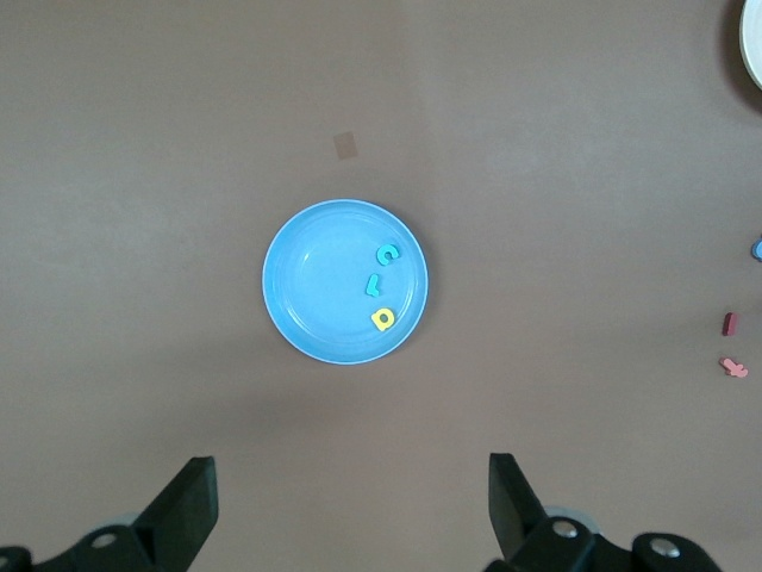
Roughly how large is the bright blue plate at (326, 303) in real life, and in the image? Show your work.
Actual size ≈ 19.8 cm
Opposite edges: (345, 199), (345, 364)
Size in the image = 364 − 199 = 165 px
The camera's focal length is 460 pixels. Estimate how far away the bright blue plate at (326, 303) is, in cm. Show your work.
Depth = focal length × actual size ÷ size in the image = 460 × 19.8 ÷ 165 = 55.2 cm
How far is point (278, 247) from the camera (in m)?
0.55
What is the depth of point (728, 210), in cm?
54.8
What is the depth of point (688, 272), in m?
0.56
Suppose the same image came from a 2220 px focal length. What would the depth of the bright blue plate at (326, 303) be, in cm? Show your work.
Depth = focal length × actual size ÷ size in the image = 2220 × 19.8 ÷ 165 = 266.4 cm
